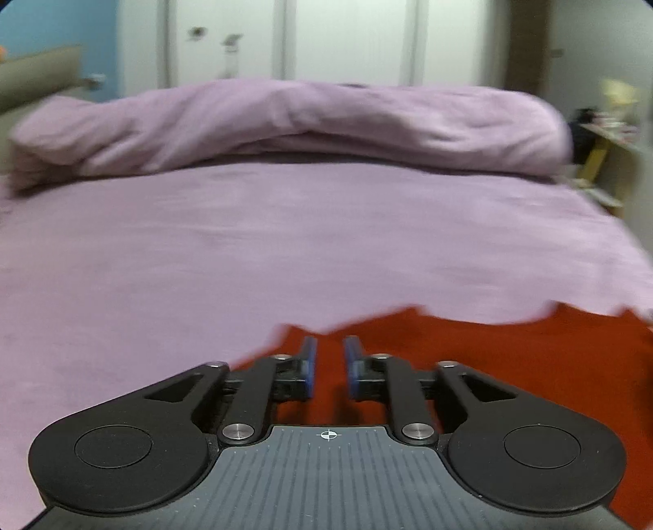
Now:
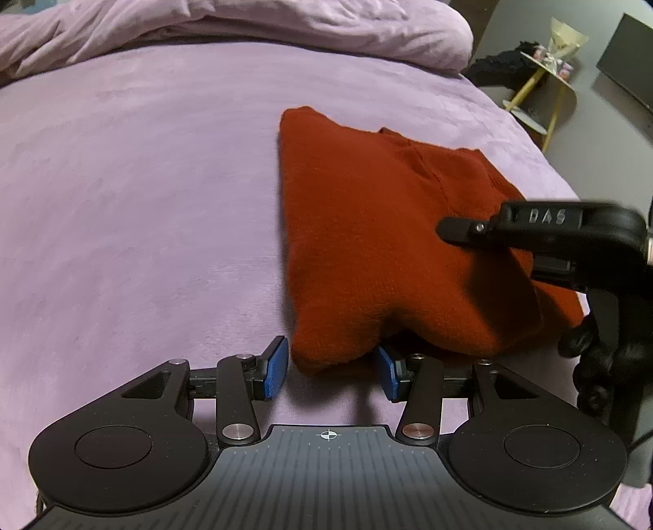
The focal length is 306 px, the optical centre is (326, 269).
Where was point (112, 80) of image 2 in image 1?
[213, 212]
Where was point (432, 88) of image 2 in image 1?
[553, 209]
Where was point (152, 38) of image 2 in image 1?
[246, 152]
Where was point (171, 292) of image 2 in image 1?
out of view
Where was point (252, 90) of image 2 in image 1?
[403, 249]
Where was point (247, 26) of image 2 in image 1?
[354, 143]
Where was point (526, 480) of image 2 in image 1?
on the gripper
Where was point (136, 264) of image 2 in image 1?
out of view
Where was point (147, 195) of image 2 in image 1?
hidden
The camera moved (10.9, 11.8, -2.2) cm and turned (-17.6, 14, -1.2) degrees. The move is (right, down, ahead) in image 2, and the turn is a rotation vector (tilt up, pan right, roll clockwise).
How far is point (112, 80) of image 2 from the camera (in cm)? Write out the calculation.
Match in image 1: (213, 212)
Lens distortion: too large to triangulate
Depth by eye ~ 34.5 cm
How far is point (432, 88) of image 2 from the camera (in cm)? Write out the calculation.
Match in image 1: (553, 209)
Lens distortion: too large to triangulate
Depth by eye ~ 53.1 cm
